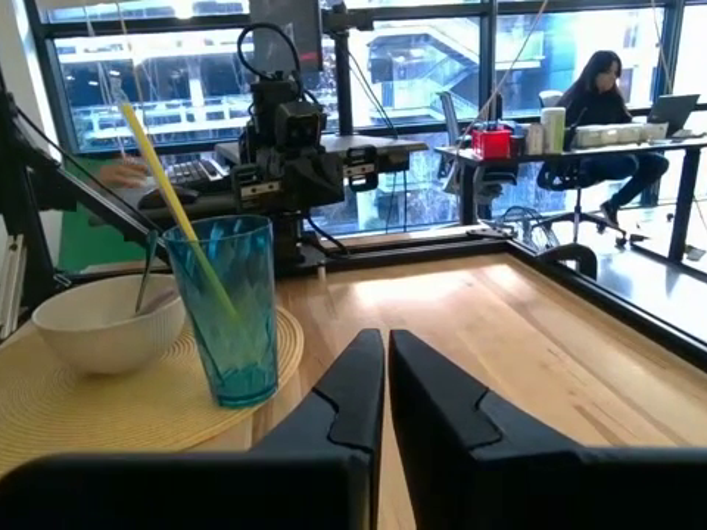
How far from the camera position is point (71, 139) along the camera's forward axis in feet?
10.531

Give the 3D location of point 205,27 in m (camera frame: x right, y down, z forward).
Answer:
(-0.989, -1.586, 3.150)

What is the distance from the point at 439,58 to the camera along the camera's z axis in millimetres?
3498

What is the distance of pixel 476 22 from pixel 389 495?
3.768 meters

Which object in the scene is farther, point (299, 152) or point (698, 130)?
point (698, 130)

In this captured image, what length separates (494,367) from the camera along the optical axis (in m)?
0.463

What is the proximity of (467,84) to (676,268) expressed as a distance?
1879mm

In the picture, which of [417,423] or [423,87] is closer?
[417,423]

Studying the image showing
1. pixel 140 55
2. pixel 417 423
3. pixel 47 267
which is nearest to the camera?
pixel 417 423

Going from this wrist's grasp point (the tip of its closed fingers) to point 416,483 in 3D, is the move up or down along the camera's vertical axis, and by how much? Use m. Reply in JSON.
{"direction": "down", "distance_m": 0.019}

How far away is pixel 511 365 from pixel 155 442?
327mm

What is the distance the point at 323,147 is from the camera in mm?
586

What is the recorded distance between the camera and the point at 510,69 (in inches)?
138.14

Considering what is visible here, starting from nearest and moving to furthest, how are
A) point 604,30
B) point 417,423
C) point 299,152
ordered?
1. point 417,423
2. point 299,152
3. point 604,30

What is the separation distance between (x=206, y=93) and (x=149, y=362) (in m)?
3.159

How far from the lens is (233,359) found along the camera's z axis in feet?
1.319

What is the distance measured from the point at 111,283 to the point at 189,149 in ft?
10.037

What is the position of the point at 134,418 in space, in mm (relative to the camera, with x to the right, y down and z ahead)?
(-192, 135, 411)

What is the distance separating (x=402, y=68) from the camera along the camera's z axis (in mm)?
3490

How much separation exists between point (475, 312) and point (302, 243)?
12.91 inches

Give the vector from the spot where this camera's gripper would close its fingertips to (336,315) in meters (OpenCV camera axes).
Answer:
(-0.030, 0.045, 0.487)

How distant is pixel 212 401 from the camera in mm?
432

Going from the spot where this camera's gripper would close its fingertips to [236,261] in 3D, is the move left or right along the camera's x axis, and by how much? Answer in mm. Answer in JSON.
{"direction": "left", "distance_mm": 100}

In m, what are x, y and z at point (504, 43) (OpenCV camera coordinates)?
(1.106, -1.627, 3.513)

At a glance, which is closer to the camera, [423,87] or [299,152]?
[299,152]

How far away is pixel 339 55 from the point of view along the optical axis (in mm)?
1343

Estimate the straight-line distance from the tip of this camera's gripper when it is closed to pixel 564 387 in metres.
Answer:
0.371
